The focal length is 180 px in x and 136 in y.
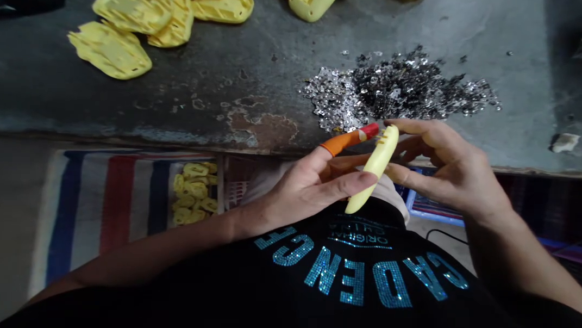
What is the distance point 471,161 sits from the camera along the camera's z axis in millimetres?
111

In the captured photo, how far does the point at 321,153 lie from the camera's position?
0.159 m

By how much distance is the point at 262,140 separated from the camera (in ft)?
0.848

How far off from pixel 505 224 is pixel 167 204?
1.217 meters

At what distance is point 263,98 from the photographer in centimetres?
26.5

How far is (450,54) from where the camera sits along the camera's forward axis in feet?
0.738

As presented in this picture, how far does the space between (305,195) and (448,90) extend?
0.952 feet

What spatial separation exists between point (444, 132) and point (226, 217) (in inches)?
8.76

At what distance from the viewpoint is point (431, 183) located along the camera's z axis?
0.429 ft

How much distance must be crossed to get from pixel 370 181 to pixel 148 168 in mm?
1052

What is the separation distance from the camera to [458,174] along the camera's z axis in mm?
118

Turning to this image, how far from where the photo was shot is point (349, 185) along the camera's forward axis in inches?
5.14

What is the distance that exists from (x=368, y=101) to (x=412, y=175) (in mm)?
155

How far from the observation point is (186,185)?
102.0 cm

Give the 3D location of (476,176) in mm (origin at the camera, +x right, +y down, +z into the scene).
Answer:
(148, 13, 111)

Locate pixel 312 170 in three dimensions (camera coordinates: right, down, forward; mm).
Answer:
(19, 8, 158)

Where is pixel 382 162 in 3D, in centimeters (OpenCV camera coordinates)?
(7.7, -0.2, 13.7)
